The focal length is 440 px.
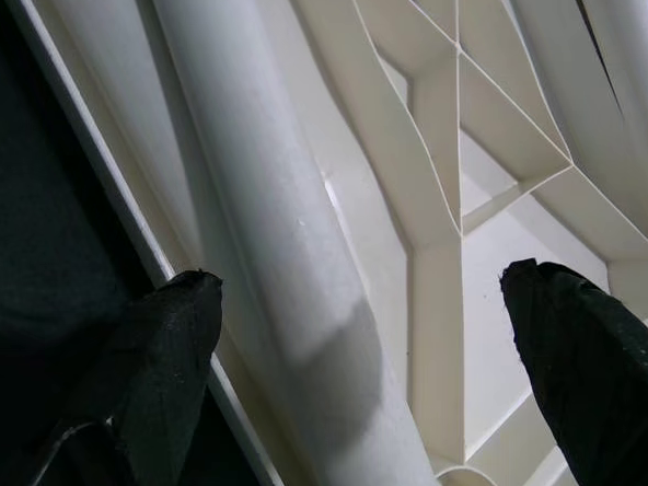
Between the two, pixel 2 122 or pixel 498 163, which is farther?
pixel 498 163

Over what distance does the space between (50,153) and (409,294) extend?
13.9cm

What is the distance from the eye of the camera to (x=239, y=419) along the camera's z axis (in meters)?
0.11

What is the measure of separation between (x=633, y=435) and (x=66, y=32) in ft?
0.48

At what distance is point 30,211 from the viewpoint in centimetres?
13.9

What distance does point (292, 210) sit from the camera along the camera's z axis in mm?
109

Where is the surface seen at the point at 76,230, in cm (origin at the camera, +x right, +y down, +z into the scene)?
(-8.1, -0.4, 14.5)

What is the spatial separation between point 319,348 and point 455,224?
0.309 feet

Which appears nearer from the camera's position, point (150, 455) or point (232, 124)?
point (150, 455)

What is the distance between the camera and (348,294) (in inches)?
4.36

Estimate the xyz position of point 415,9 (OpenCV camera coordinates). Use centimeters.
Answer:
(3.8, -9.6, 18.1)

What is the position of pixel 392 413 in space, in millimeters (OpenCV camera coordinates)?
(17, 42, 110)

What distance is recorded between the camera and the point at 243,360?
0.372ft

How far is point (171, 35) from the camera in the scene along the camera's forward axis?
0.388 feet

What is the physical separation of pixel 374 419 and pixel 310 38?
0.15m

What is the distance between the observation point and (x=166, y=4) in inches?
4.60

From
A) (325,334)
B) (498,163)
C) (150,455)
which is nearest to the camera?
(150,455)

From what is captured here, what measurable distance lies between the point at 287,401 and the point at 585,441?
2.54 inches

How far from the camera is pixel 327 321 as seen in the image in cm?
10.7

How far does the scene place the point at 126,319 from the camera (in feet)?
0.25

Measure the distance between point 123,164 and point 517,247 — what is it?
18.1 centimetres

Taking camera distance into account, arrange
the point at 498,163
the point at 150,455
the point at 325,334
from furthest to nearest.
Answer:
the point at 498,163
the point at 325,334
the point at 150,455

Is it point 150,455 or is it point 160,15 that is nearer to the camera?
point 150,455
